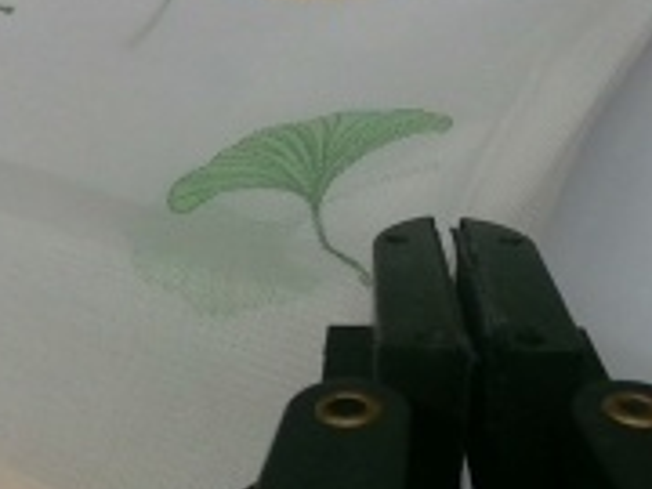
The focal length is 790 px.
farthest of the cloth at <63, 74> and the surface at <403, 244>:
the cloth at <63, 74>
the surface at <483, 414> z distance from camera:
7.7 cm
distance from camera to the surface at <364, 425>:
7.0 cm
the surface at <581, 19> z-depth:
19.2 cm
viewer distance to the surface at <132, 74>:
19.6 cm
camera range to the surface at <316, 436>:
6.8 cm
